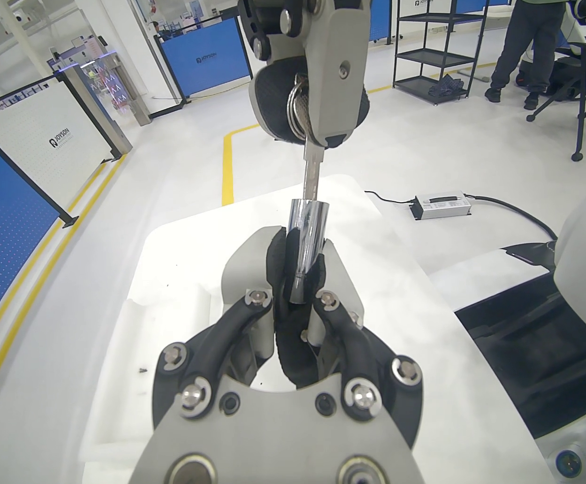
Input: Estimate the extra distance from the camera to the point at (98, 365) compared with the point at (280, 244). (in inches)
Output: 35.3 inches.
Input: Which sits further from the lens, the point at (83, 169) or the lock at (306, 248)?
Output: The point at (83, 169).
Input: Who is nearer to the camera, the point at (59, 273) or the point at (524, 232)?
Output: The point at (524, 232).
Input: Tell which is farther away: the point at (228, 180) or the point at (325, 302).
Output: The point at (228, 180).
